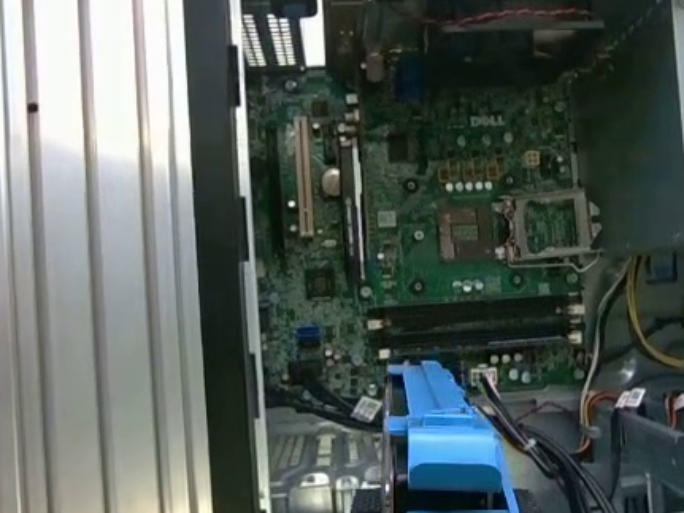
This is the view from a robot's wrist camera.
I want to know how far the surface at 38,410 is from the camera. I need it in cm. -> about 47.2 cm
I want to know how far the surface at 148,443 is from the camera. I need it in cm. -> about 46.9 cm
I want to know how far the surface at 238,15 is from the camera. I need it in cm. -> about 31.9 cm
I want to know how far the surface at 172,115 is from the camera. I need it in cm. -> about 48.9 cm
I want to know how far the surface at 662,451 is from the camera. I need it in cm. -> about 35.2 cm
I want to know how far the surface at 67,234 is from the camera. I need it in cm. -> about 48.2 cm
